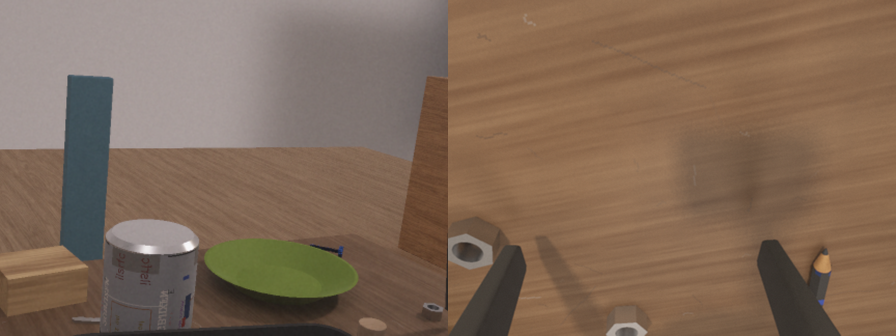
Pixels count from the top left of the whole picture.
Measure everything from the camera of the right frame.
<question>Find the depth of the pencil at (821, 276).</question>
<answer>Roughly 6.5 inches.</answer>
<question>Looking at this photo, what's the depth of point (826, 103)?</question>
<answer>Roughly 4.8 inches.</answer>
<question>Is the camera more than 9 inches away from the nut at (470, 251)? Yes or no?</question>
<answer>No.</answer>
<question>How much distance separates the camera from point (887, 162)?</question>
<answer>Roughly 5.5 inches.</answer>
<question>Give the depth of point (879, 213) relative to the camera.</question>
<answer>Roughly 6.2 inches.</answer>
